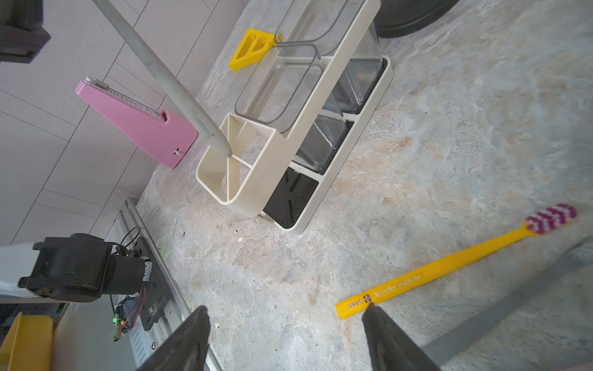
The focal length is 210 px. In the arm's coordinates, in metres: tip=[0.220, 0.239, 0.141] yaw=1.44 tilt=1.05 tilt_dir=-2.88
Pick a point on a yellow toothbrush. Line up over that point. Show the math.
Yellow toothbrush: pixel (433, 272)
Where the gripper would land: (365, 312)
Offset right in the picture: about 0.061 m
Offset up in the picture: about 0.028 m
Picture right, in the arm's axes = (cos(yaw), sin(yaw)) = (cos(1.44), sin(1.44)) = (0.130, 0.991)
Picture up, in the arm's axes = (-sin(yaw), cos(yaw)) = (-0.991, 0.130)
Move = offset right * picture right + offset up * picture up = 0.061 * (0.130, 0.991) + 0.028 * (-0.991, 0.130) = (-0.020, 0.064) m
Target = tip + move = (0.220, 0.239) + (-0.020, 0.064) = (0.200, 0.303) m
Distance to move = sqrt((-0.020)^2 + 0.064^2) = 0.067 m
Lined up before moving (within 0.02 m)? 0.067 >= 0.02, so no
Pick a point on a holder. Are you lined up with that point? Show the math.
Holder: pixel (269, 173)
Where the gripper would land: (365, 312)
Offset right in the picture: about -0.038 m
Offset up in the picture: about 0.099 m
Picture right, in the arm's axes = (cos(yaw), sin(yaw)) = (cos(1.44), sin(1.44)) = (0.130, 0.991)
Picture up, in the arm's axes = (-sin(yaw), cos(yaw)) = (-0.991, 0.130)
Move = offset right * picture right + offset up * picture up = -0.038 * (0.130, 0.991) + 0.099 * (-0.991, 0.130) = (-0.103, -0.025) m
Target = tip + move = (0.220, 0.239) + (-0.103, -0.025) = (0.117, 0.214) m
Distance to move = sqrt((-0.103)^2 + (-0.025)^2) = 0.106 m
Lined up (within 0.02 m)? 0.106 >= 0.02, so no
